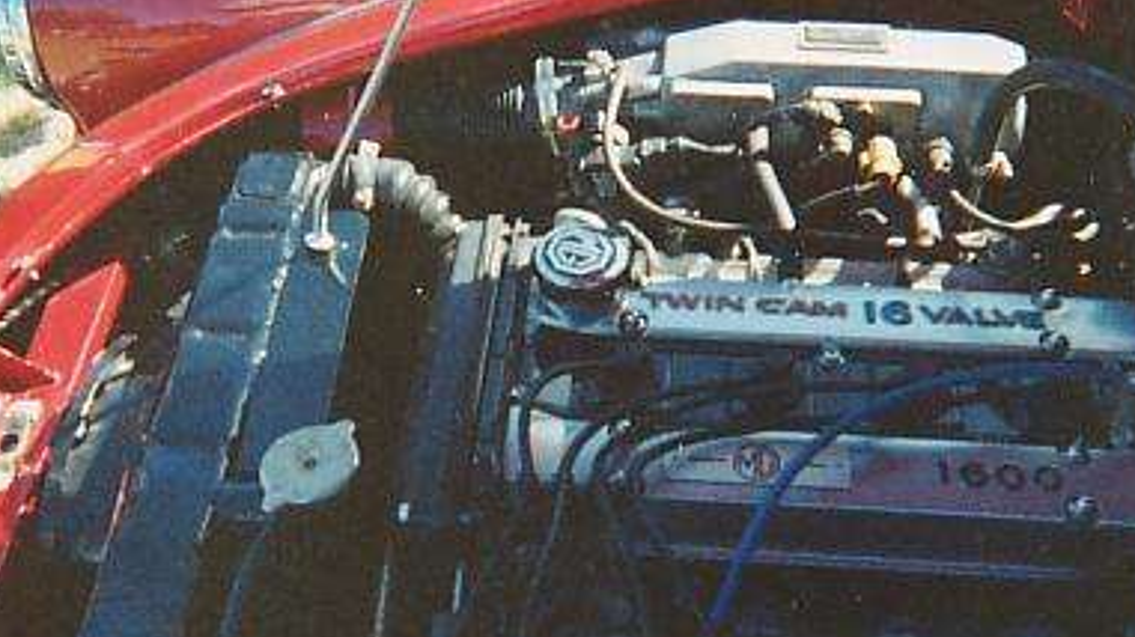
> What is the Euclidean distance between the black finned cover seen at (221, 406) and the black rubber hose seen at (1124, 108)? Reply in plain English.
The distance is about 0.69 m.
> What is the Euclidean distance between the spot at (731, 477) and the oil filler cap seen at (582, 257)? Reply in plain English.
The distance is about 0.22 m.
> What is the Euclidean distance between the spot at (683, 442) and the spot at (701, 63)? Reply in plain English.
The distance is about 0.40 m.
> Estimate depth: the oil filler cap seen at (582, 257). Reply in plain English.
Maybe 1.56 m.
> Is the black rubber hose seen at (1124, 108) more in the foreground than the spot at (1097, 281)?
yes
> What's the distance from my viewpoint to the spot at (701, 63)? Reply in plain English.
I'd estimate 1.71 m.
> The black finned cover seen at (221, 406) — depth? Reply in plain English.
I'd say 1.52 m.
